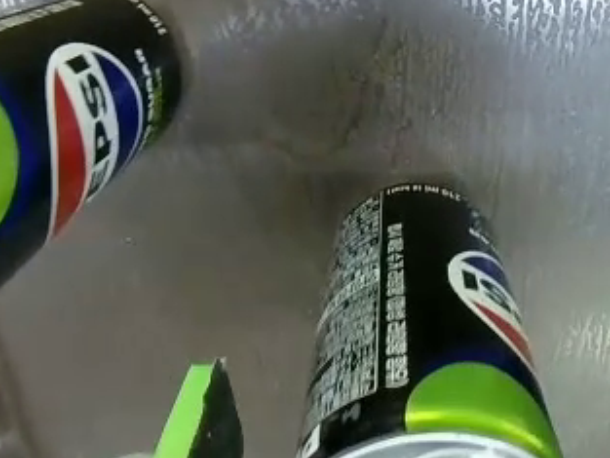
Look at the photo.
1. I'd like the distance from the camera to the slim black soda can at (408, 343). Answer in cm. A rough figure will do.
13 cm
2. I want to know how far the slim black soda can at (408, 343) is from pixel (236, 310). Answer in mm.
120 mm
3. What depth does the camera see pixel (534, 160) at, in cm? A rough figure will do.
21 cm
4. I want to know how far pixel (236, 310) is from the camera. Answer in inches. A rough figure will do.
10 in
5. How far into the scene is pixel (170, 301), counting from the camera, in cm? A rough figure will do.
24 cm
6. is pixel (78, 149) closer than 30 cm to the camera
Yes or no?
Yes
